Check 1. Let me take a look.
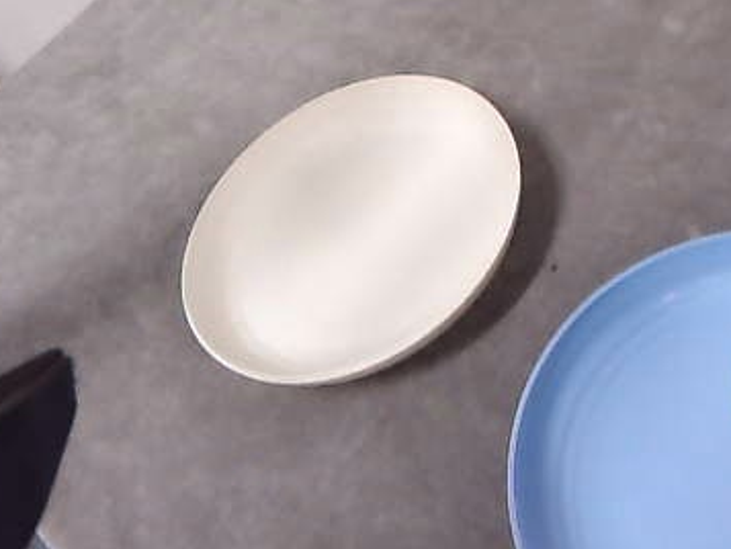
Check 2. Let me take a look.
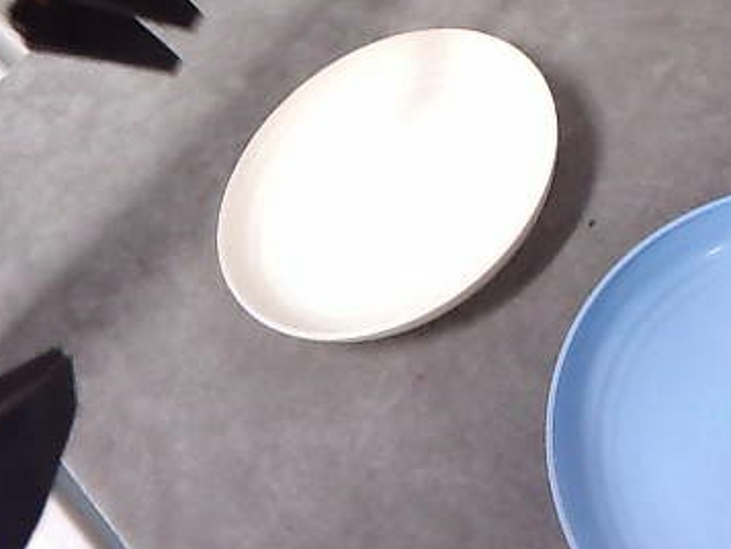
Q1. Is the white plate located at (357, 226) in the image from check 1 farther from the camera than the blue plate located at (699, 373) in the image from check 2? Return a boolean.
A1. True

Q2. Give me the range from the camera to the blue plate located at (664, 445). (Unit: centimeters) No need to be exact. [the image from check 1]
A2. 37

